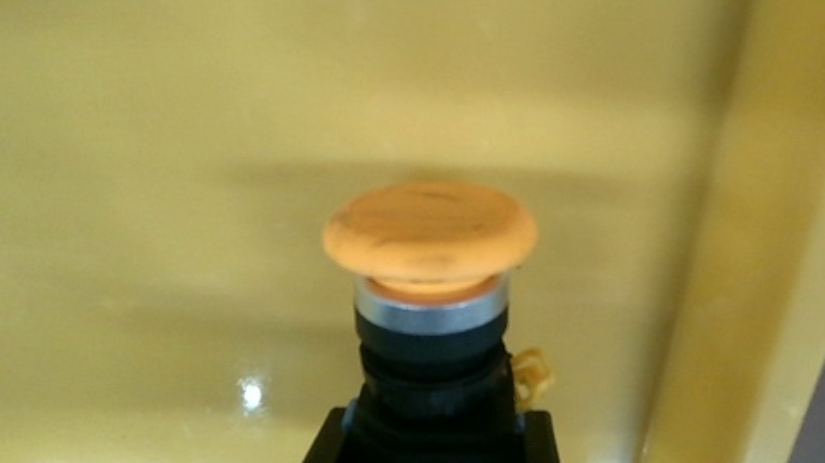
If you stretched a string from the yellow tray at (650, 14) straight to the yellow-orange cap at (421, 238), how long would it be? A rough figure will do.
The distance is about 0.07 meters.
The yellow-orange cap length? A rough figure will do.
Best guess, 0.04 meters.
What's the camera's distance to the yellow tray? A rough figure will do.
The depth is 0.14 meters.
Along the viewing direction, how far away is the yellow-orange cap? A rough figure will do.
Approximately 0.12 meters.
